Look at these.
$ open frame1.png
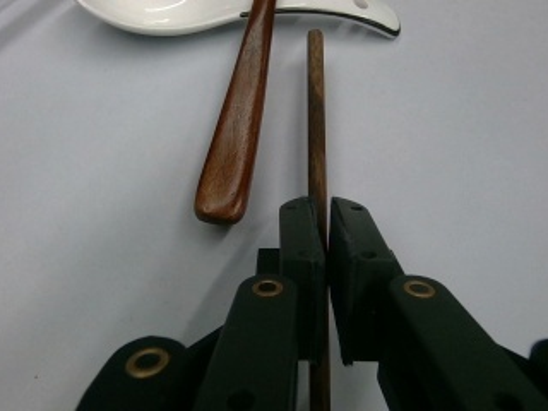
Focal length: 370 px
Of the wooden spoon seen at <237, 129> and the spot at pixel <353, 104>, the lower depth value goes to the wooden spoon seen at <237, 129>.
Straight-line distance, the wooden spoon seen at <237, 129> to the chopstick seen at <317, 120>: 1.2in.
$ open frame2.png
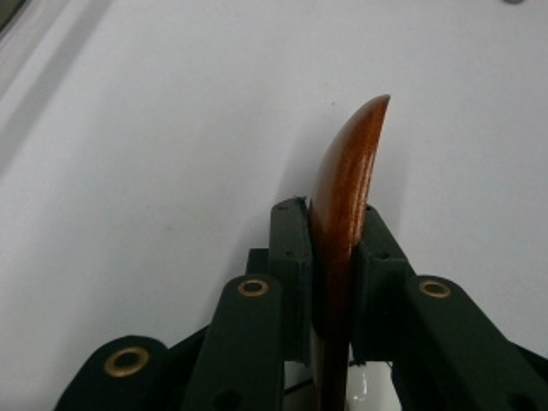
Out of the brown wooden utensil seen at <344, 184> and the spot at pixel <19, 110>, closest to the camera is the brown wooden utensil seen at <344, 184>.
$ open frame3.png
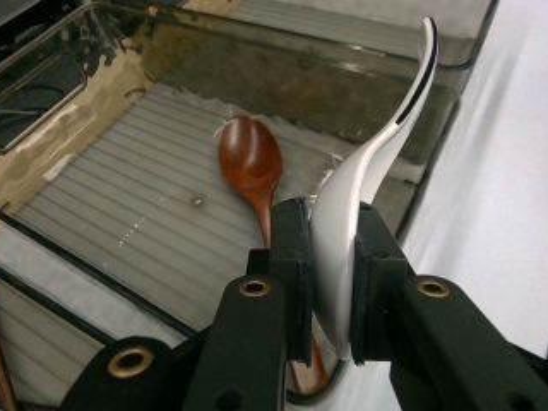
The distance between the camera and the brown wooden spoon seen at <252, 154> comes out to 9.4in.
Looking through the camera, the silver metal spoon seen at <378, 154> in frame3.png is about 4.3in away.
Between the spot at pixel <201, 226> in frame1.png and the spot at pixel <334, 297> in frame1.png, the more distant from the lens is the spot at pixel <201, 226> in frame1.png.
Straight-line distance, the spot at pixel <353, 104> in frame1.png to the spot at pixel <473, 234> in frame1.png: 2.5in.
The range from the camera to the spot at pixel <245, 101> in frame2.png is 5.4in.
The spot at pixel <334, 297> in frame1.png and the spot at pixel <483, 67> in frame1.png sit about 5.1in from each other.
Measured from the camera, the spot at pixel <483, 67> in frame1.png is 6.1in away.
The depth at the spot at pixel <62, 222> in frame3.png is 10.0in.
